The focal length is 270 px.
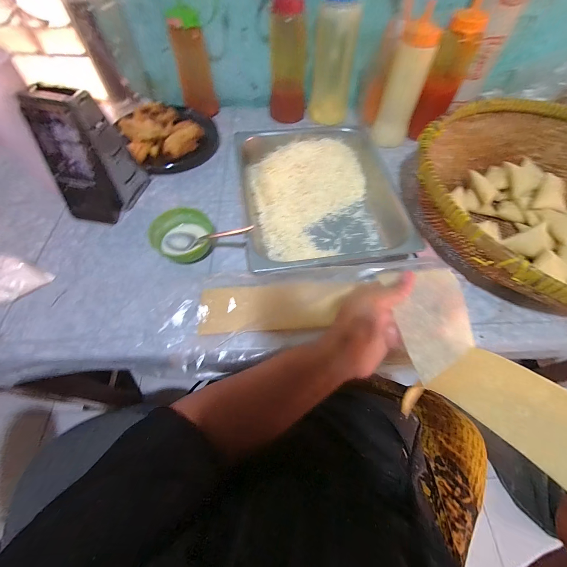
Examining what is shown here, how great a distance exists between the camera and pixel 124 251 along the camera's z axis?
18.11 inches

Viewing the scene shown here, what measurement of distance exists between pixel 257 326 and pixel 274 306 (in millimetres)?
38

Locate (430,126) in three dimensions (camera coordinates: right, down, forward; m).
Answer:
(0.253, -0.266, 0.454)

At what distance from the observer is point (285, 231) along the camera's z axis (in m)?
0.464

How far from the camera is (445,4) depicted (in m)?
0.515

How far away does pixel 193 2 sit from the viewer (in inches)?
20.05

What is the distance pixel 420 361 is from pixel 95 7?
79.3 centimetres

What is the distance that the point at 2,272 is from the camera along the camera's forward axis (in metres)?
0.397

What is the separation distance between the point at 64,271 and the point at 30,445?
1007mm

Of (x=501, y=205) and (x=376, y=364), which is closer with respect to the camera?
(x=376, y=364)

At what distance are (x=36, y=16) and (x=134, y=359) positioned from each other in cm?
72.4

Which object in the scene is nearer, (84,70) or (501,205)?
(501,205)

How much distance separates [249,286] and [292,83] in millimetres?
490

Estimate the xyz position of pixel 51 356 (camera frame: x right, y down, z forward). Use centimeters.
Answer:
(-31.4, 10.0, 37.2)

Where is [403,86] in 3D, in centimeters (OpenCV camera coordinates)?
(22.7, -36.9, 50.4)

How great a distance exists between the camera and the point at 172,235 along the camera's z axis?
1.440 feet

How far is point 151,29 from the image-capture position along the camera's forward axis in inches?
22.52

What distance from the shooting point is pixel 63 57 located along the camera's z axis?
0.574 meters

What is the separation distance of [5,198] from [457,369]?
78.4cm

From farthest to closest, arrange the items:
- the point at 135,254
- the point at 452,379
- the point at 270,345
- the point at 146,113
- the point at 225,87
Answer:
the point at 225,87 > the point at 146,113 > the point at 135,254 > the point at 270,345 > the point at 452,379

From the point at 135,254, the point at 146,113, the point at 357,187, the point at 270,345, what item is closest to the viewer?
the point at 270,345

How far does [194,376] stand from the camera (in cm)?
35.9

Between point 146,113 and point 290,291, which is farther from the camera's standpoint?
point 146,113
